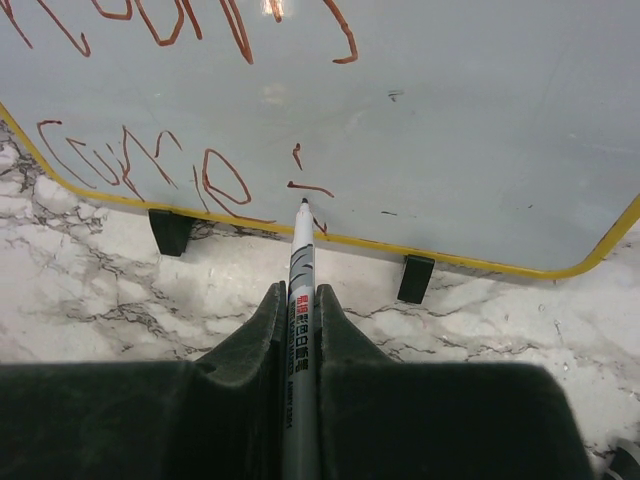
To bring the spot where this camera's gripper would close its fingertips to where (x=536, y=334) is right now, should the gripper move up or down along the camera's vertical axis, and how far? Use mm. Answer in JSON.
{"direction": "down", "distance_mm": 28}

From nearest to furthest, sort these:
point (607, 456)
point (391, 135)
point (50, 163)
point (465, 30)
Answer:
point (465, 30) → point (391, 135) → point (607, 456) → point (50, 163)

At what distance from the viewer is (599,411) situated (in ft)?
0.622

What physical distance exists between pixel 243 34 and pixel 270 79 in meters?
0.019

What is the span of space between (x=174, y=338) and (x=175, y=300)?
0.022 meters

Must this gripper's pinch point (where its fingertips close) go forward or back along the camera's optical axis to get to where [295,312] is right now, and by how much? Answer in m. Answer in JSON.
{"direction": "back", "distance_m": 0.025}

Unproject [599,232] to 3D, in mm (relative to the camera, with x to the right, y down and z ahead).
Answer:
(125, -5, 175)

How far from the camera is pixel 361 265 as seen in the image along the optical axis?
0.738ft

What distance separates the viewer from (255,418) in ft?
0.207

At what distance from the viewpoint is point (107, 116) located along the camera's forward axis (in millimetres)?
181

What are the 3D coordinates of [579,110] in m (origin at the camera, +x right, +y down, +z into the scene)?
(0.094, -0.048, 0.142)

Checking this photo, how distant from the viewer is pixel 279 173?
0.191 meters

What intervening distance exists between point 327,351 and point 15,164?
0.307 metres

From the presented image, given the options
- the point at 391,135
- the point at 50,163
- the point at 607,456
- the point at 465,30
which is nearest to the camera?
the point at 465,30

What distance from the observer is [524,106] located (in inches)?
5.68

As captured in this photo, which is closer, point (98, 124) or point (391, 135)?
point (391, 135)

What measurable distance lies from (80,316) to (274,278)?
12.7cm

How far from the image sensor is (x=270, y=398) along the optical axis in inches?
3.12

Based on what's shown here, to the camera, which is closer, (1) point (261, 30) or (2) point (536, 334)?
(1) point (261, 30)

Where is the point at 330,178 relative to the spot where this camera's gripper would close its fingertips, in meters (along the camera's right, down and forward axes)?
(0.009, -0.050, 0.037)

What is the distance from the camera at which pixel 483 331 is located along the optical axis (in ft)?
0.678

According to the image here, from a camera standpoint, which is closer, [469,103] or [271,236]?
[469,103]

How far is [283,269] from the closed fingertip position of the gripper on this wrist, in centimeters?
8.4

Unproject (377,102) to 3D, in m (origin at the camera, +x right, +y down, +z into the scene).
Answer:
(0.021, -0.055, 0.153)

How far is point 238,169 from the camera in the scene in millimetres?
193

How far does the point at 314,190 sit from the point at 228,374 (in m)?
0.133

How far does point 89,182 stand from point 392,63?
18.1cm
